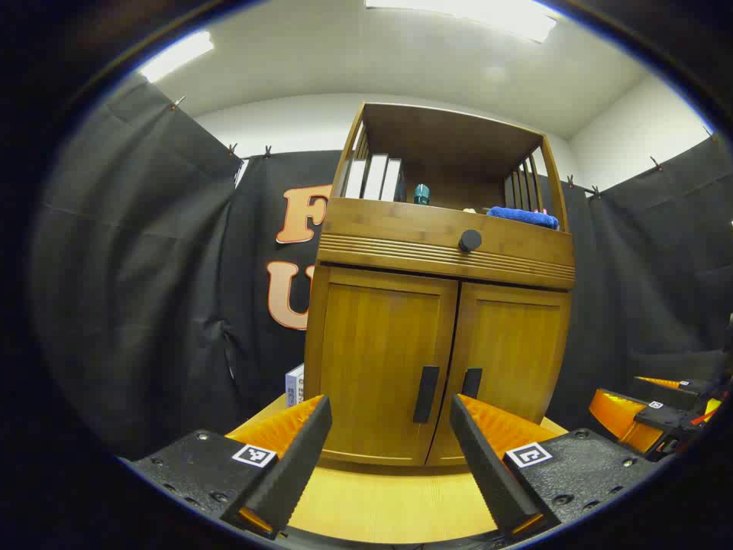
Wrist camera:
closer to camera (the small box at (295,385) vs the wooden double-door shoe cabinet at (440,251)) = wooden double-door shoe cabinet
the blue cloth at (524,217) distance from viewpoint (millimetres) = 455
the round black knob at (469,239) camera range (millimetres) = 406
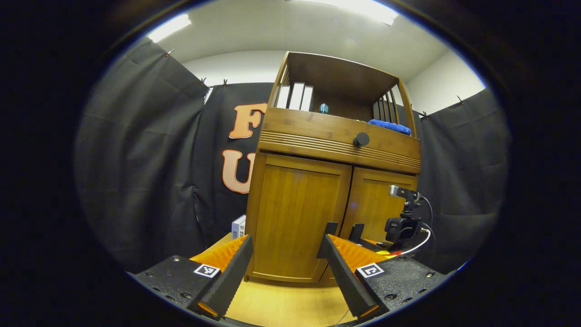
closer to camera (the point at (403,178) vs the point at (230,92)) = point at (403,178)
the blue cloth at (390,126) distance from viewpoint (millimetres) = 419
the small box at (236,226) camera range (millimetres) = 588
